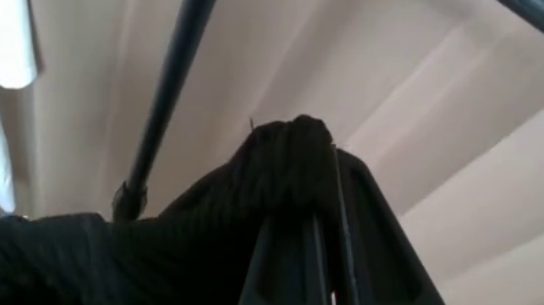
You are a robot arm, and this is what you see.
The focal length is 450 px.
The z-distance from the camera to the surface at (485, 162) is 57.5 cm.
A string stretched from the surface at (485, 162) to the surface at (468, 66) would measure 15.2 cm.
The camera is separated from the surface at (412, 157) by 60.7 cm.
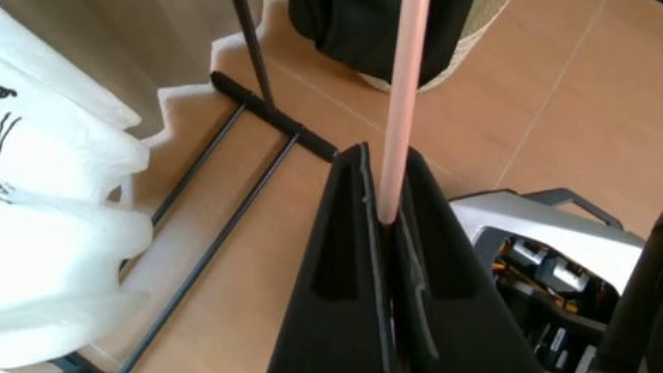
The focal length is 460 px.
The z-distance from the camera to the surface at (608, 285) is 88.8 cm.
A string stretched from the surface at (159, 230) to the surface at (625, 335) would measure 102.4 cm.
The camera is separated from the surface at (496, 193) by 76.6 cm.
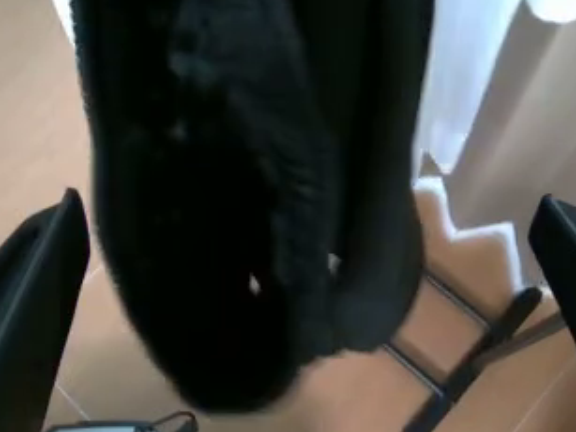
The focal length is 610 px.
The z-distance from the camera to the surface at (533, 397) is 116.3 cm.
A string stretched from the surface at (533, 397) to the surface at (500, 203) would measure 37.8 cm.
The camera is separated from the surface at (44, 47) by 149.6 cm.
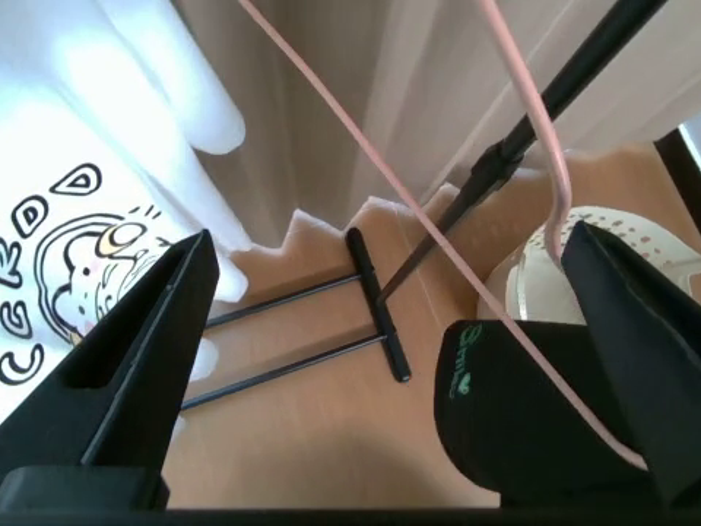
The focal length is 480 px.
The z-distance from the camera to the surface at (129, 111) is 36.0 cm.
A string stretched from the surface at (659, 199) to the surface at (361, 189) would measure 94.3 cm.
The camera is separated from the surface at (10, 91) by 25.9 cm.
